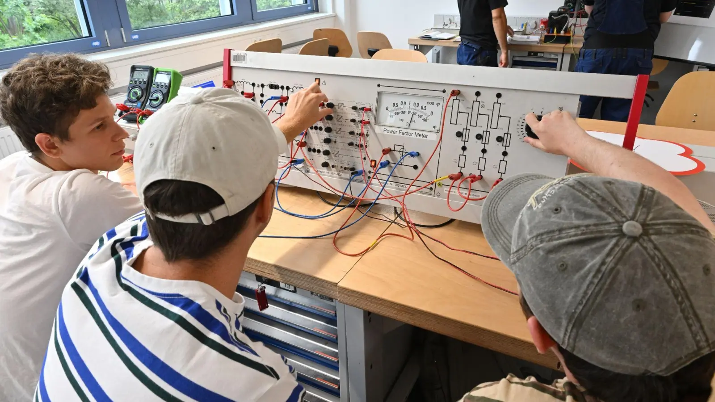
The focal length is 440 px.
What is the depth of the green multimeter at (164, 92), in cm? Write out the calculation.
Opposite edges: (165, 68), (154, 111)
Actual size ≈ 17.1 cm
Size in the image = √((165 - 154)² + (111 - 68)²) = 44 px
Distance = focal length · actual size / size in the image = 440 · 17.1 / 44 = 171.0 cm
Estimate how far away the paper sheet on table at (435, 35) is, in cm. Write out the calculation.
Opposite edges: (421, 35), (455, 36)
Actual size ≈ 32.4 cm
Size in the image = √((455 - 421)² + (36 - 35)²) = 34 px
Distance = focal length · actual size / size in the image = 440 · 32.4 / 34 = 419.3 cm
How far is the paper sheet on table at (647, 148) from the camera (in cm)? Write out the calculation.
Opposite edges: (586, 131), (705, 168)
Actual size ≈ 37.5 cm
Size in the image = √((705 - 586)² + (168 - 131)²) = 125 px
Distance = focal length · actual size / size in the image = 440 · 37.5 / 125 = 132.0 cm
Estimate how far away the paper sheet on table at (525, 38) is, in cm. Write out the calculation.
Opposite edges: (507, 38), (540, 38)
Actual size ≈ 27.9 cm
Size in the image = 540 - 507 = 33 px
Distance = focal length · actual size / size in the image = 440 · 27.9 / 33 = 372.0 cm
